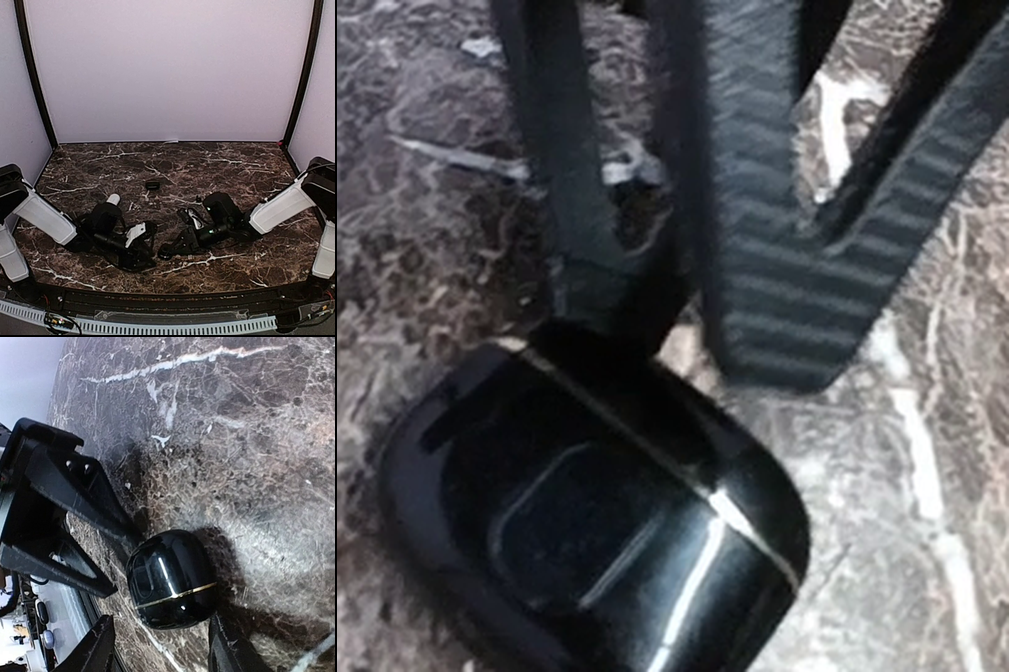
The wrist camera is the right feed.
Query: Is the breadth of the glossy black pebble-shaped charging case at <587, 549> smaller than 40 mm?
Result: No
Query: From where this photo was taken, how far away is the glossy black pebble-shaped charging case at <587, 549>? Roughly is fine.
Result: The camera is 92 mm from the glossy black pebble-shaped charging case at <587, 549>.
